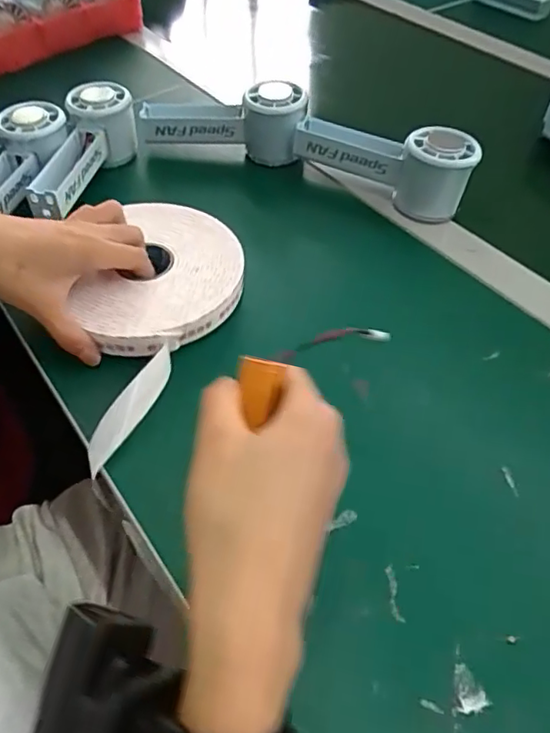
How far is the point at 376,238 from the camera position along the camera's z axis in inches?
17.75

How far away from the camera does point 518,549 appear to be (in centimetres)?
31.4

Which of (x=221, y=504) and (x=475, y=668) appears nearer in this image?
(x=221, y=504)

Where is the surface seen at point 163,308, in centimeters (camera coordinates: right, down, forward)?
(-7.5, -3.9, 37.0)

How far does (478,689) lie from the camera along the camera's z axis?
10.69 inches

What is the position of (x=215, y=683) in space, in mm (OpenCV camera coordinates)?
(-20, 100, 191)

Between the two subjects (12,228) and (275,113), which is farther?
(275,113)

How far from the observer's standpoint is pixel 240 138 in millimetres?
503

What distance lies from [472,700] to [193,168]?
45.0cm

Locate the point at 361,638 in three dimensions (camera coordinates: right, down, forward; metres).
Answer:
(0.039, 0.125, 0.280)

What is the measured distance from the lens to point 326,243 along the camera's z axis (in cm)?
44.7

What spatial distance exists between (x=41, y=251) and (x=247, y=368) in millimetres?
160

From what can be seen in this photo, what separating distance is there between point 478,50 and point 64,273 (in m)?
0.628

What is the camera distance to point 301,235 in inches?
17.90

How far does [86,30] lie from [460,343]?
0.576 meters

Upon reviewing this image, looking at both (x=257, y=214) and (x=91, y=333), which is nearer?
(x=91, y=333)

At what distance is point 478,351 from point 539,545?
0.410 ft

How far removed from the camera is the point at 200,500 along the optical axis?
0.213 metres

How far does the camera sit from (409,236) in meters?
0.456

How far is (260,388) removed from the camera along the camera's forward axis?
0.257 metres

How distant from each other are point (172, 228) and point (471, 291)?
0.227 m

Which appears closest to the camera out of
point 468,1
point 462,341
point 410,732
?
point 410,732

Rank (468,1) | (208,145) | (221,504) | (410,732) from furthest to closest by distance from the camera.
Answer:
1. (468,1)
2. (208,145)
3. (410,732)
4. (221,504)
